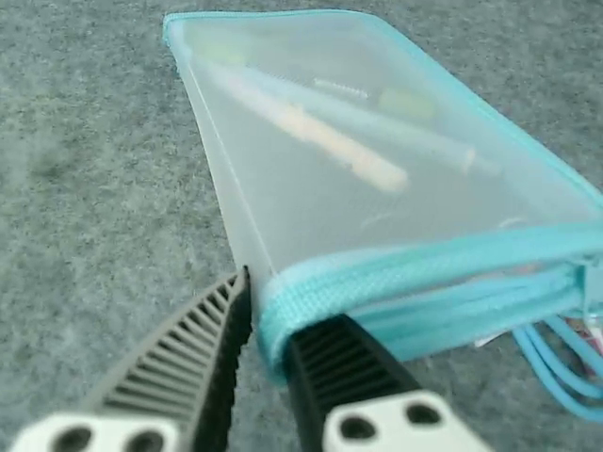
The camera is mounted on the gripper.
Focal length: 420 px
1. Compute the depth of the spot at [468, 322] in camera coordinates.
~13.4 cm.
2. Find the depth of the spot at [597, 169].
~20.9 cm.
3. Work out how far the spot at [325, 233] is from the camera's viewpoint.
~17.5 cm.
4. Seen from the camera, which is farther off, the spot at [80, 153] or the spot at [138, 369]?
The spot at [80, 153].
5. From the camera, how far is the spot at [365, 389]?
~8.4 cm.
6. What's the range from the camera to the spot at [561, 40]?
~23.8 cm.
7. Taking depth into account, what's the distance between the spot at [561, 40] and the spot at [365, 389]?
~24.6 cm.
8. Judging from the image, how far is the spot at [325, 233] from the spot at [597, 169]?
~14.3 cm.
